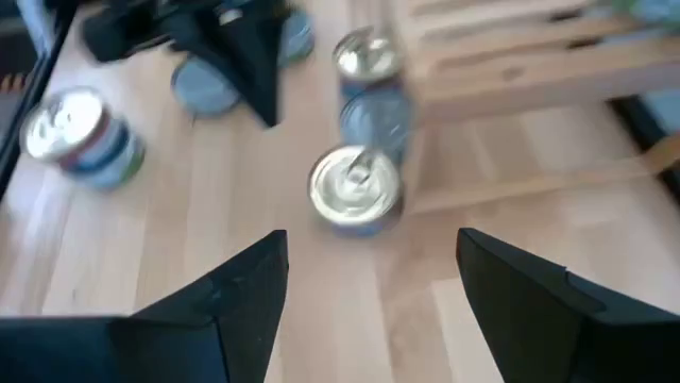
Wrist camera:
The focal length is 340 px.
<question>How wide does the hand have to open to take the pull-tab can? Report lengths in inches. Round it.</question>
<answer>Side to side, the width of the pull-tab can is about 3 inches.</answer>
